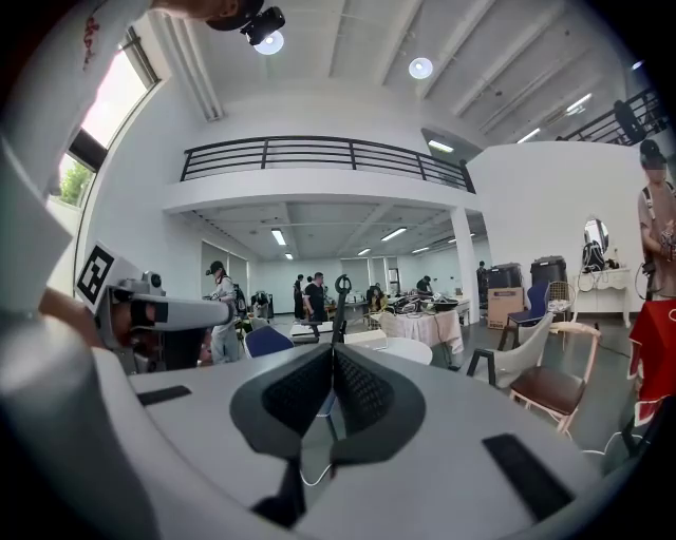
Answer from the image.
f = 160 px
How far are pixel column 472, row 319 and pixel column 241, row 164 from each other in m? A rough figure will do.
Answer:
Approximately 5.0 m
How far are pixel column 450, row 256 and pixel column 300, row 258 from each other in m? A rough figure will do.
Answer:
Approximately 5.6 m
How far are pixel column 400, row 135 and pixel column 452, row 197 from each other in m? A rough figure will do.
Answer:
Approximately 1.9 m
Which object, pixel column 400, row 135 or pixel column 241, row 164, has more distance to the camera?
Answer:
Pixel column 400, row 135
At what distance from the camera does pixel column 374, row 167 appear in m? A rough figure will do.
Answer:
Approximately 2.6 m
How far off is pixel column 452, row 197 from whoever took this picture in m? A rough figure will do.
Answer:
Approximately 2.6 m
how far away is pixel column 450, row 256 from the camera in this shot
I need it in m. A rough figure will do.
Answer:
Approximately 5.3 m
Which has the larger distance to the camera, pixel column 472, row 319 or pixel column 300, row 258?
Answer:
Pixel column 300, row 258
